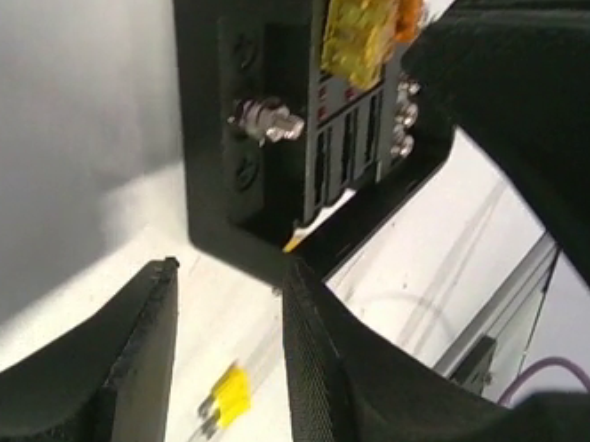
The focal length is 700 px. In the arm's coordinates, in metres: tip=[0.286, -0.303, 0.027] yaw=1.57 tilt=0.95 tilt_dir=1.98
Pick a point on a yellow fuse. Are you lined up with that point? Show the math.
Yellow fuse: pixel (361, 20)
Spot straight below the gripper: (131, 233)
Gap right in the image ~ 0.038 m
Gap up in the image ~ 0.047 m
Image right, in the arm's axes = (cos(yaw), sin(yaw)) = (cos(1.57), sin(1.57)) = (0.001, 1.000)
Image up, in the arm's axes = (-sin(yaw), cos(yaw)) = (-1.000, 0.001)
Move = gap right * image right + gap up * image up = 0.038 * (0.001, 1.000) + 0.047 * (-1.000, 0.001) = (-0.047, 0.038) m
Goal = tip + move = (0.286, -0.303) + (-0.047, 0.038) = (0.239, -0.265) m
Distance to move = sqrt((-0.047)**2 + 0.038**2) = 0.060 m
Lined up (within 0.02 m)? 0.060 >= 0.02, so no
